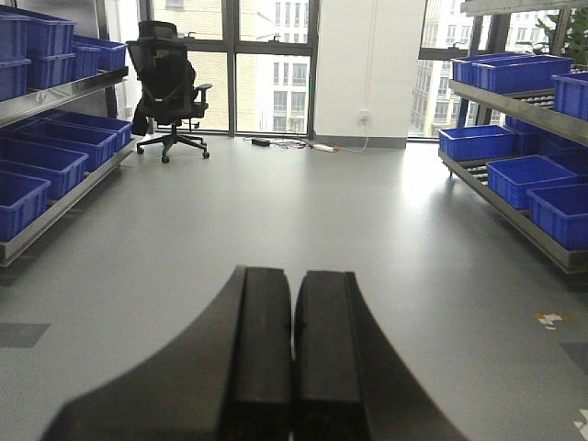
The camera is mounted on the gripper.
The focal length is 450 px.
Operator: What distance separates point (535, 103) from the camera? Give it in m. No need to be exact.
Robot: It's roughly 2.4 m from the lens.
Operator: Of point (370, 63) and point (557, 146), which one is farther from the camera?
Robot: Point (370, 63) is more distant.
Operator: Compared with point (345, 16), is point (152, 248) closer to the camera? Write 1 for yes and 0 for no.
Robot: 1
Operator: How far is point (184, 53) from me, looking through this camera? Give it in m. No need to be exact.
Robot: Estimated at 3.5 m.
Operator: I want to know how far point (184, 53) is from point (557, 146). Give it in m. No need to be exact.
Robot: Looks like 2.7 m.
